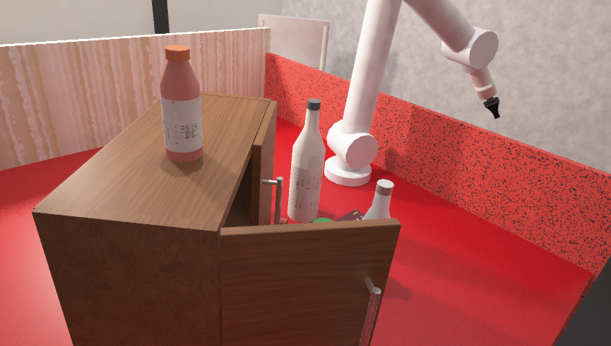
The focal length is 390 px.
**Question:** distance from the spot at (337,262) to the bottle @ (181,107)? Use centimetres.
**Answer:** About 27.8 cm

**Question:** distance from the spot at (290,22) to the spot at (194,300)? Use centimetres.
**Answer:** About 210.7 cm

**Question:** distance from the spot at (482,171) to the spot at (603,114)? Use centimetres.
**Answer:** About 183.0 cm

**Question:** distance from the spot at (251,220) to the spot at (242,156)? Use centimetres.
**Answer:** About 15.4 cm

**Question:** What's the difference between how far the spot at (482,171) is and how far the spot at (242,156) is from the camera? Use centimetres.
**Answer:** About 44.4 cm

**Question:** Let me know the depth of the bottle @ (181,107). Use centimetres.
**Answer:** About 50.6 cm

**Question:** Judging by depth only, is the spot at (290,22) nearer to the viewer than the spot at (194,300)?
**Answer:** No

**Question:** Which is nearer in depth, the spot at (603,114) or the spot at (337,262)?
**Answer:** The spot at (337,262)

